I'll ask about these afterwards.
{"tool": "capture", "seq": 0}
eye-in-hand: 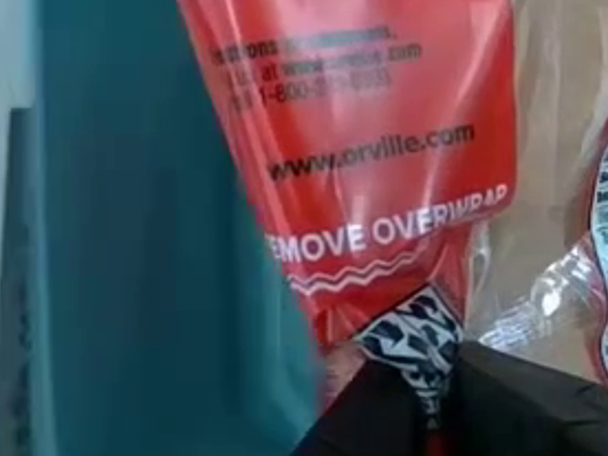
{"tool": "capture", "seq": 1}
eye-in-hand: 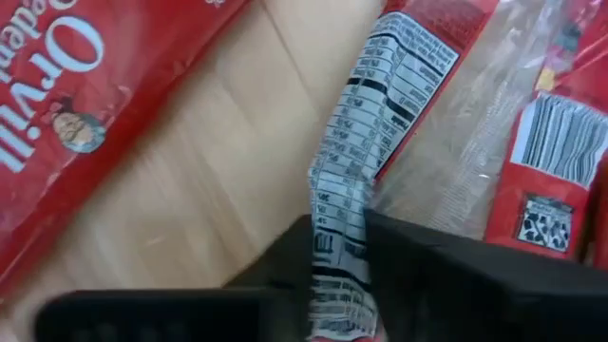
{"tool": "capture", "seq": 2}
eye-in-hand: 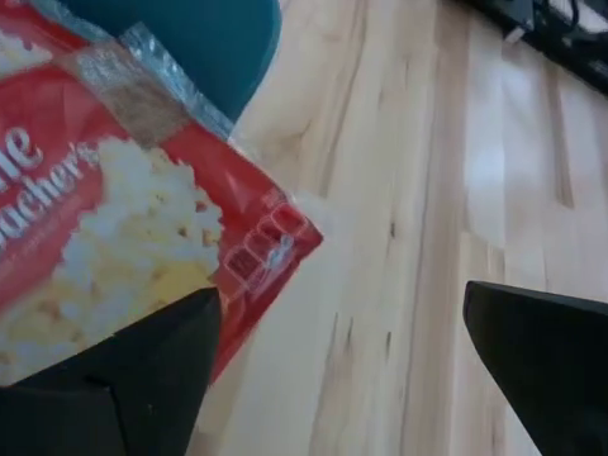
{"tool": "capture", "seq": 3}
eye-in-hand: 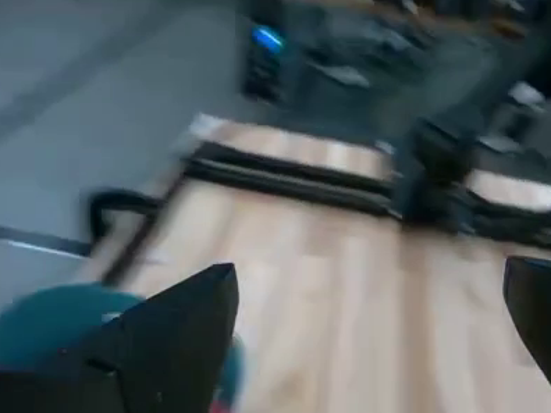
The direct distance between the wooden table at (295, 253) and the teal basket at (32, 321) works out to 325 mm.
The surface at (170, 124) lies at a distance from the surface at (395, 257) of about 1840 mm.
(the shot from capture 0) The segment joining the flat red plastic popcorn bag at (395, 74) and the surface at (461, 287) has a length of 31 mm.
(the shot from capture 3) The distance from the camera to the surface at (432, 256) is 646 mm.
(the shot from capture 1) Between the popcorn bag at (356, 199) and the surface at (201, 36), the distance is 69 mm.
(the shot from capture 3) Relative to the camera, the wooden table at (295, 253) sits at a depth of 616 mm.
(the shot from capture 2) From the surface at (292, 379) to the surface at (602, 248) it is 350 mm.
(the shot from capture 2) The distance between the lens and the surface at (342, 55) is 368 mm.
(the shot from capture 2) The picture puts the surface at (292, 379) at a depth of 218 mm.
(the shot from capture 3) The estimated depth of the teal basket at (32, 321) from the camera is 376 mm.
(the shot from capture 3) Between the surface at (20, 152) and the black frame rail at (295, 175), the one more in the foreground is the black frame rail at (295, 175).
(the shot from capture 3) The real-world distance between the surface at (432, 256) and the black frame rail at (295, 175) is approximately 236 mm.
